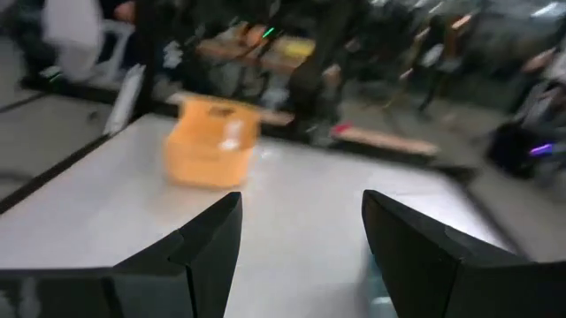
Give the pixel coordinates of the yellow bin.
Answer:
(212, 140)

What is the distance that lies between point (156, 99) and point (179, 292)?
674mm

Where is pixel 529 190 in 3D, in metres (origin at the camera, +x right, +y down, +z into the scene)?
(2.321, 0.301, 2.657)

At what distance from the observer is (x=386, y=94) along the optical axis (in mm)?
4386

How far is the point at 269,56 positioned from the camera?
161.4 centimetres

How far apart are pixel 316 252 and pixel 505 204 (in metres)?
2.642

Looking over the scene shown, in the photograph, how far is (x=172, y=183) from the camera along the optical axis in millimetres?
454

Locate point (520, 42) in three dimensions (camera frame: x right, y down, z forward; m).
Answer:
(3.302, -1.590, 3.920)

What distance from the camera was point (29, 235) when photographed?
32.0cm

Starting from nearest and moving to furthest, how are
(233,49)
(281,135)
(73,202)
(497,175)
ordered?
(73,202), (281,135), (233,49), (497,175)

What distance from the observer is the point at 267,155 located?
60.3 cm

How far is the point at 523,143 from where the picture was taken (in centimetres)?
283.2

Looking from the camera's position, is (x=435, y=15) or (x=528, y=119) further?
(x=435, y=15)

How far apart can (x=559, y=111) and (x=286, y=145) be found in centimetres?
385.0

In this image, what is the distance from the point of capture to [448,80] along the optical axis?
13.820ft

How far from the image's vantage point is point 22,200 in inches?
14.27

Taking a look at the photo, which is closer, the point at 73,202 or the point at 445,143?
the point at 73,202

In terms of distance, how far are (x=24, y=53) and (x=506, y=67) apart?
5.201 metres
